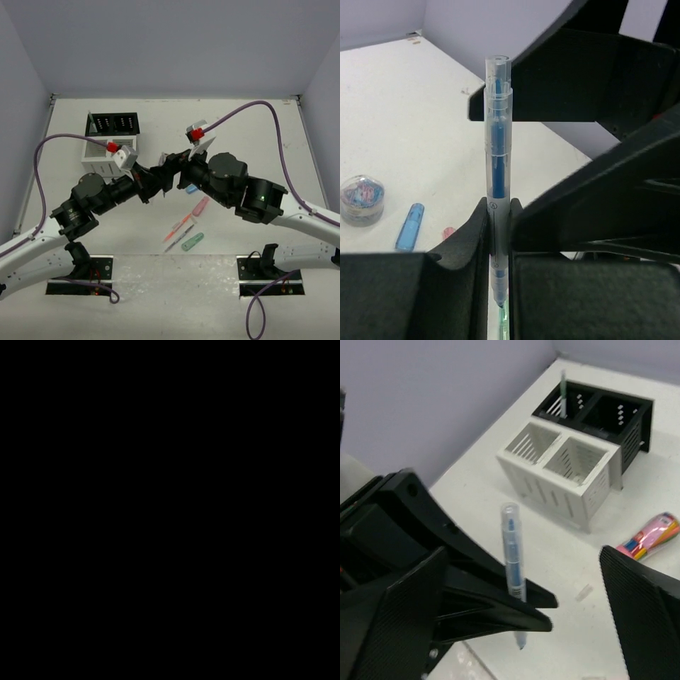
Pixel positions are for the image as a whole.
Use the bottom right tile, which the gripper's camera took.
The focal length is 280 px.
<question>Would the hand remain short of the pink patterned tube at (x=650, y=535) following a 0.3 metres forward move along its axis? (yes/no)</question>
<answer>no</answer>
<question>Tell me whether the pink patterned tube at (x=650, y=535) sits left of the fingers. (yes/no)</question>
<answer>no</answer>
